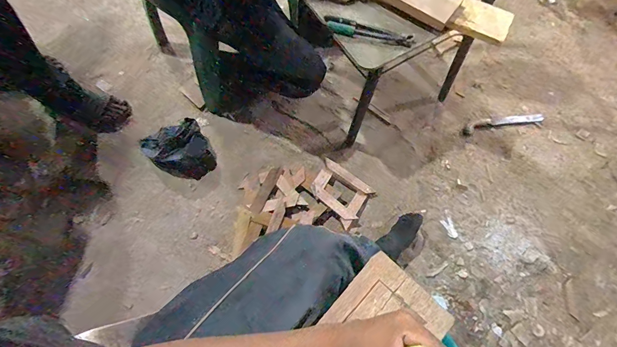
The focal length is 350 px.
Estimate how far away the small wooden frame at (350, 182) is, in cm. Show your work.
Edges: (315, 178), (362, 212)
Real span across the line of sight ≈ 19.1 cm
Span in the image = √((362 − 315)² + (212 − 178)²) = 58 px
Distance from the camera = focal length × real span / span in the image = 350 × 19.1 / 58 = 115.3 cm
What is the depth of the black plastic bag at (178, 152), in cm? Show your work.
Edges: (166, 126), (198, 180)
Real span across the line of sight ≈ 20.9 cm
Span in the image = √((198 − 166)² + (180 − 126)²) = 63 px
Distance from the camera = focal length × real span / span in the image = 350 × 20.9 / 63 = 116.1 cm
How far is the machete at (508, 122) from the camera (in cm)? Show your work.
Edges: (462, 129), (543, 115)
Real span across the line of sight ≈ 31.4 cm
Span in the image = √((543 − 462)² + (129 − 115)²) = 82 px
Distance from the camera = focal length × real span / span in the image = 350 × 31.4 / 82 = 134.0 cm
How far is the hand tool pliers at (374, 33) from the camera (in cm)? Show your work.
Edges: (325, 21), (414, 42)
Real span across the line of sight ≈ 22.6 cm
Span in the image = √((414 − 325)² + (42 − 21)²) = 91 px
Distance from the camera = focal length × real span / span in the image = 350 × 22.6 / 91 = 86.9 cm
